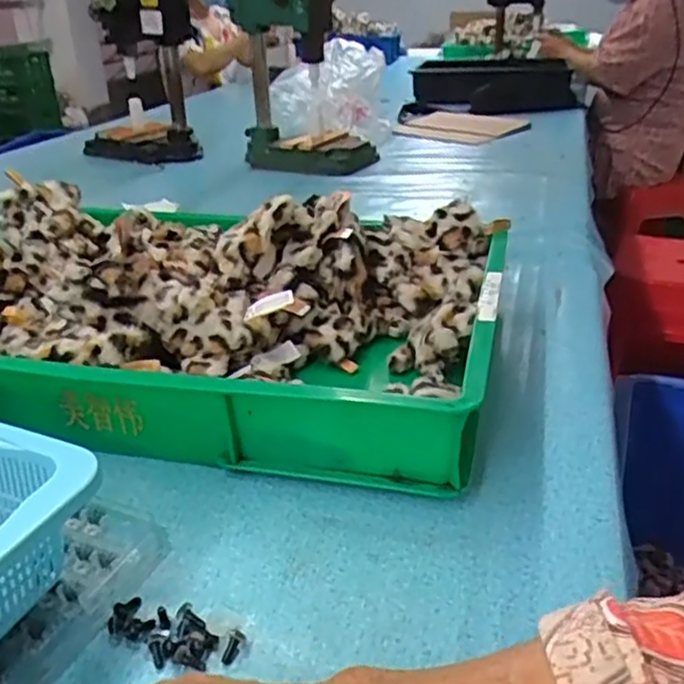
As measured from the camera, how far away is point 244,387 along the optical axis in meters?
0.455

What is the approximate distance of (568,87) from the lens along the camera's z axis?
1758 mm

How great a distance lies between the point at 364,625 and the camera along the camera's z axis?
386mm

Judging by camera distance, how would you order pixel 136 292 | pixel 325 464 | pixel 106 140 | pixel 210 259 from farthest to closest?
pixel 106 140 > pixel 210 259 > pixel 136 292 > pixel 325 464

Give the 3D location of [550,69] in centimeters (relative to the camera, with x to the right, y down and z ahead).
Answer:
(54.9, -71.7, 182.6)

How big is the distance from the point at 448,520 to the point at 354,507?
64mm

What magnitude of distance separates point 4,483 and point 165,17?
1.039 meters

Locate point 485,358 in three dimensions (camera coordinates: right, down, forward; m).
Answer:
(0.098, 0.011, 0.477)

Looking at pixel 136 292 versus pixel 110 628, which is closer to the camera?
pixel 110 628

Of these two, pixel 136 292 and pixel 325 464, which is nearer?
pixel 325 464

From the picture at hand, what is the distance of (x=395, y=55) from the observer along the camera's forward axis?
234.9 centimetres

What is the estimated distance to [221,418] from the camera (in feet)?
1.573

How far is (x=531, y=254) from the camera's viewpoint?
0.843 meters

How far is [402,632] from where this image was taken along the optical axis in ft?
1.252

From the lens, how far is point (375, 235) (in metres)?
0.690

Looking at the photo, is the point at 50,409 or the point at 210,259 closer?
the point at 50,409

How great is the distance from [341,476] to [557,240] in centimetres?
53.5

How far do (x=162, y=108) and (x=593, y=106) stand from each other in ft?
4.087

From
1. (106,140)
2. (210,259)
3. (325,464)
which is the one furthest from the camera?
(106,140)

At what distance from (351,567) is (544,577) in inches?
4.54

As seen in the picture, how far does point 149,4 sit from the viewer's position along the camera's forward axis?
1.198 metres

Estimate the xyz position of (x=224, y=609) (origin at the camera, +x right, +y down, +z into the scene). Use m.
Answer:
(-0.067, 0.153, 0.397)

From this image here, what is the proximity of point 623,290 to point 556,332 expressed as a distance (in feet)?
2.548
